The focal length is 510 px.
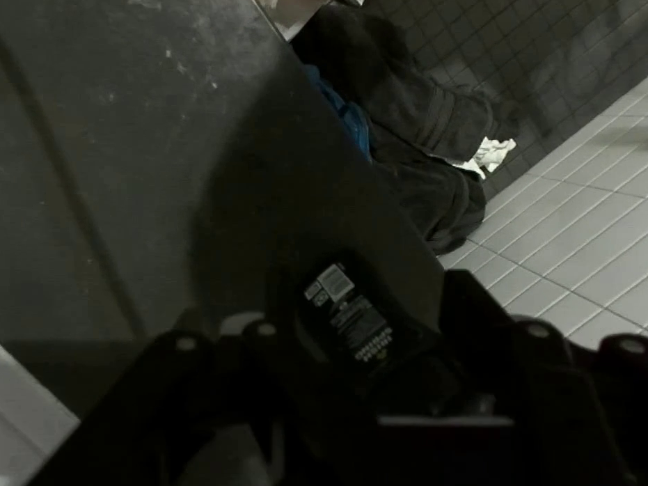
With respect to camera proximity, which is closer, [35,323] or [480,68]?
[35,323]

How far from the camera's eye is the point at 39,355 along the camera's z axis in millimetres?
261

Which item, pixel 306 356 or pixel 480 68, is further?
pixel 480 68

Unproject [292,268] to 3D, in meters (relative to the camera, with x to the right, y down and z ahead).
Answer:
(-0.017, 0.014, 0.277)

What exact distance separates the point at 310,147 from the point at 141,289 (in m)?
0.116

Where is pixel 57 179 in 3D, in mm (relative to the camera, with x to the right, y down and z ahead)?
(-130, -31, 240)

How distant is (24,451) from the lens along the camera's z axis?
22.9 centimetres

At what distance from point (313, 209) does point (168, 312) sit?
9.6cm

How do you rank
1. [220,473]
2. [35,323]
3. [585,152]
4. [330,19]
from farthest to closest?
[585,152], [330,19], [220,473], [35,323]

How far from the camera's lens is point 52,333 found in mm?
260

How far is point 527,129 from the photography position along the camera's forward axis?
1.332m

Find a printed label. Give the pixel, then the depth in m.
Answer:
[349,314], 0.216 m

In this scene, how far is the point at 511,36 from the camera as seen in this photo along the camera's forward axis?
126.9 cm

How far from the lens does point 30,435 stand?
23.9 cm

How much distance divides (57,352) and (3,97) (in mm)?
132

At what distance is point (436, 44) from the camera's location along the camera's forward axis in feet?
4.035

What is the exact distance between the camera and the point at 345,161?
267mm

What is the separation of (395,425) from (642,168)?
46.09 inches
